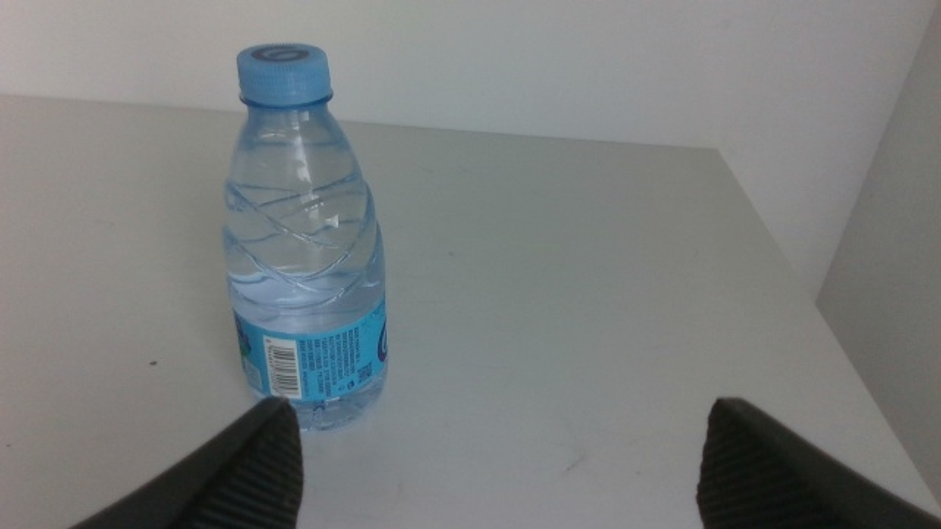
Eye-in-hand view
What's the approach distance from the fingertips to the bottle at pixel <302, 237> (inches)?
approx. 5.4 in
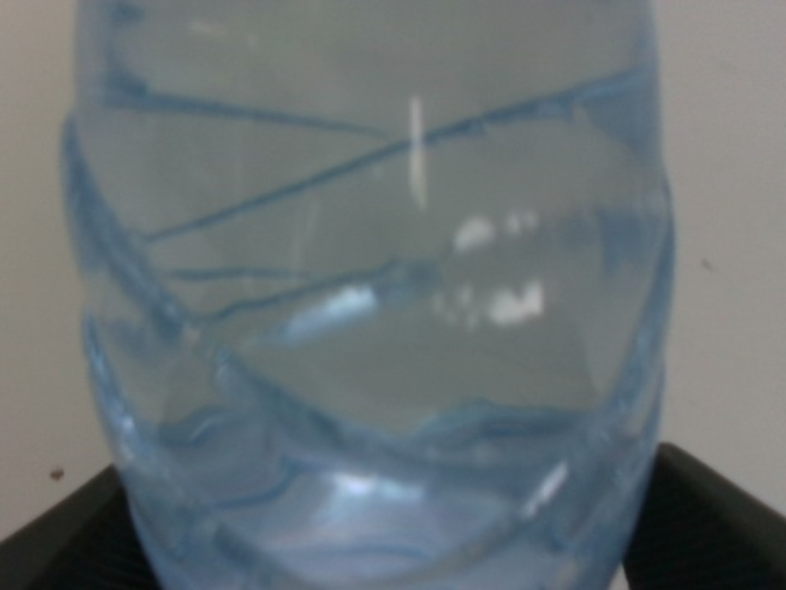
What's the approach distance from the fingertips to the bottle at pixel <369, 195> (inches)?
approx. 5.8 in
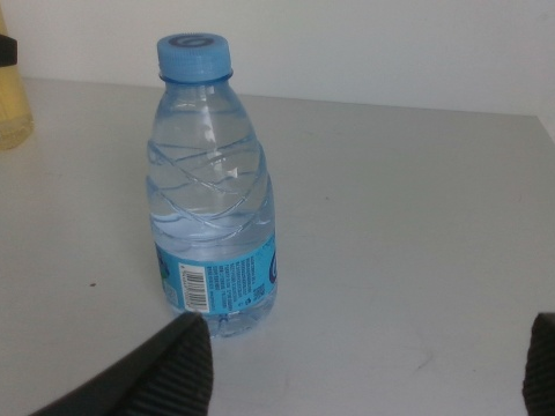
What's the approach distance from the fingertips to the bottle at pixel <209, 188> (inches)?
approx. 5.4 in
